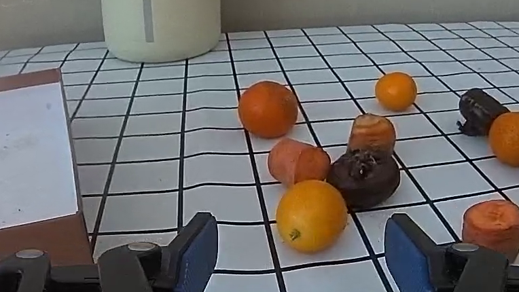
How wide do my fingers need to spread to hold the orange fruit at (311, 214)? Use a full sentence.
The width of the orange fruit at (311, 214) is 0.032 meters.
What's the distance to the orange fruit at (311, 214) from the camera position? Use a full sentence.
The camera is separated from the orange fruit at (311, 214) by 0.230 meters.
